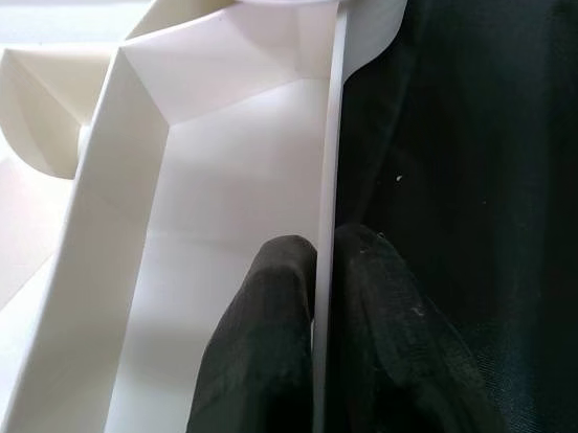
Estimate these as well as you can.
Camera-to-surface at (509, 382) range?
=> ~4.2 in
In this picture, how far from the camera is the surface at (533, 315)?
=> ~4.4 in
What's the distance to the surface at (145, 18) from the camera position?
=> ~6.1 in
Tell me by how much the surface at (533, 100) is farther from the camera than the surface at (23, 389).
=> ~2.1 in
